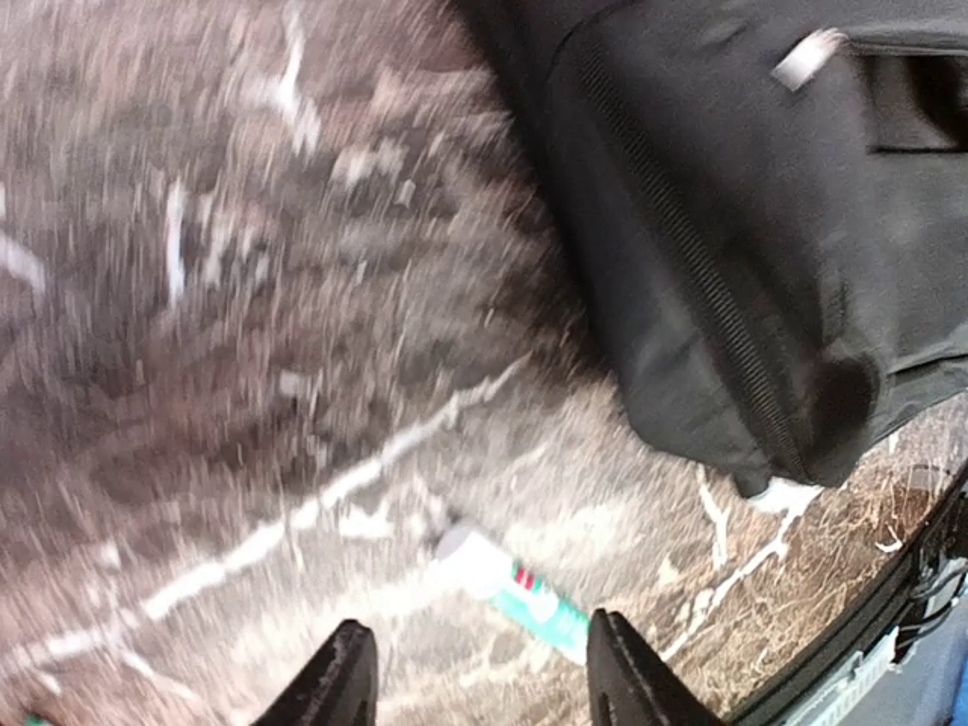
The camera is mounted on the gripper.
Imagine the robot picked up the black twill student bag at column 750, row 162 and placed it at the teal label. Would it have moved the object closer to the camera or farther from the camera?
farther

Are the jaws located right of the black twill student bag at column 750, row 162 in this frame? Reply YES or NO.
NO

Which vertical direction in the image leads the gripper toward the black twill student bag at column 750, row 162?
up

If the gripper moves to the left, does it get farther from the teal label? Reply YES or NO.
YES

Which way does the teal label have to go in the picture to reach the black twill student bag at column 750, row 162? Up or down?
up

